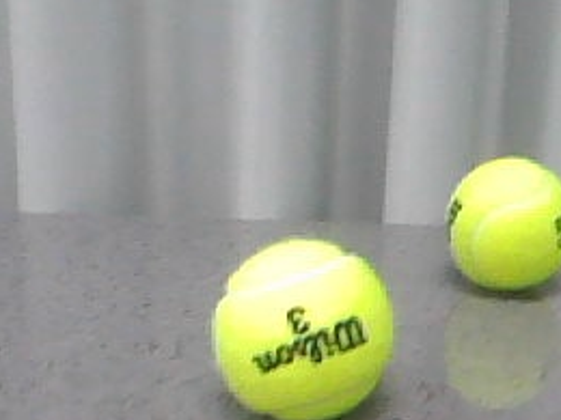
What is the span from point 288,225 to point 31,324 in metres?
0.219

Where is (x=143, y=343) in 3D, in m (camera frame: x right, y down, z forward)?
(-0.060, 0.059, 0.474)

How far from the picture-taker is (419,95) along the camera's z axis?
0.652 metres

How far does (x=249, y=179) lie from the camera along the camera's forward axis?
2.210ft

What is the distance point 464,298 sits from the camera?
53.9cm

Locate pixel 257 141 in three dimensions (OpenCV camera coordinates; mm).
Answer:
(-14, -43, 665)

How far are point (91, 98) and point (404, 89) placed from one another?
7.61 inches

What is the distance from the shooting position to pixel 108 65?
0.673 meters

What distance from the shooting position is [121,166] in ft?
2.270

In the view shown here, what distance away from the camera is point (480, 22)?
65.1 cm

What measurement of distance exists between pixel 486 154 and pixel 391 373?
0.271 m

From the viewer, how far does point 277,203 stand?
2.223 ft

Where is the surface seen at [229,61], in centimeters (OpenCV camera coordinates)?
(-3.0, -9.0, 65.9)

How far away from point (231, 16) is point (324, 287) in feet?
1.031

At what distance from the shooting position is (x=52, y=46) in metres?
0.658

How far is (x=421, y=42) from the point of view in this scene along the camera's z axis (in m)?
0.643

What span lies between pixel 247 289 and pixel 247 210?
30.0cm
